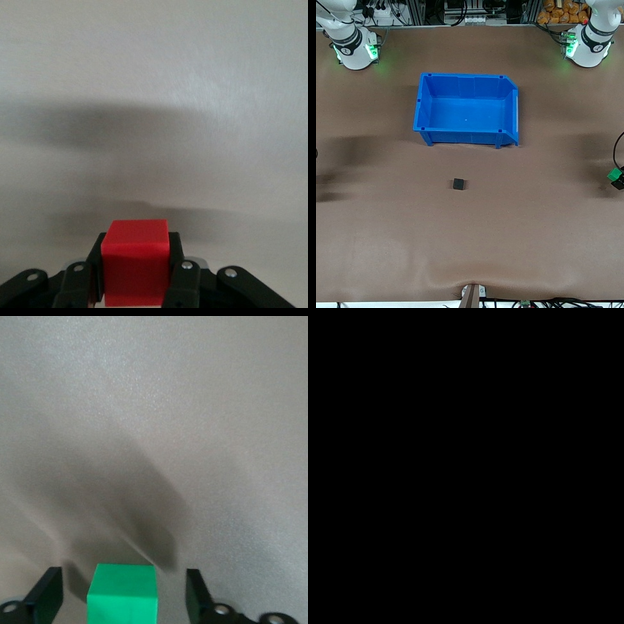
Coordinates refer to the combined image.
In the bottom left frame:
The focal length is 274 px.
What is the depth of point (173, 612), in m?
0.162
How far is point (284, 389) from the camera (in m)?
0.136
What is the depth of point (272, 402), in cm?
13.7
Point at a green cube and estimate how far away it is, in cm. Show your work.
Pixel: (123, 607)
Edges: (86, 608), (157, 608)
Apparent size = 157 - 86 = 71 px
Actual size ~ 3.2 cm
Depth = focal length * actual size / apparent size = 274 * 3.2 / 71 = 12.3 cm
